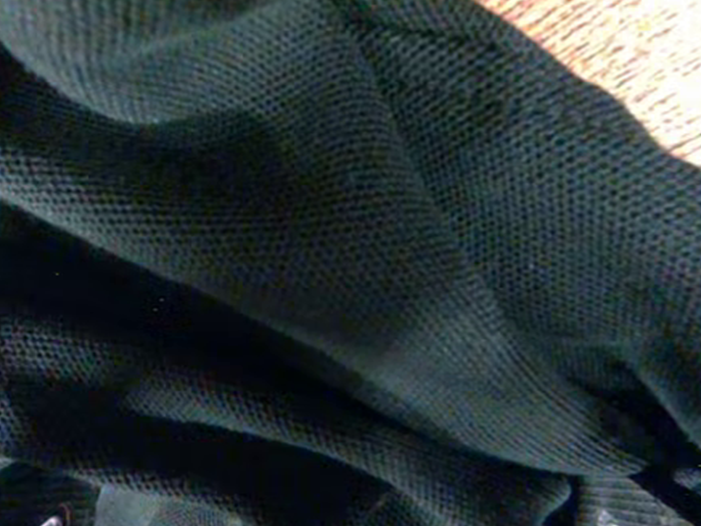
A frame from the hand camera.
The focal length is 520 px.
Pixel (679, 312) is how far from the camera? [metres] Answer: The depth is 0.064 metres.
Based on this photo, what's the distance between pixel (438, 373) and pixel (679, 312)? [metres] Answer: It's about 0.031 metres.
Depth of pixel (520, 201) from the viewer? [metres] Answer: Approximately 0.065 metres.
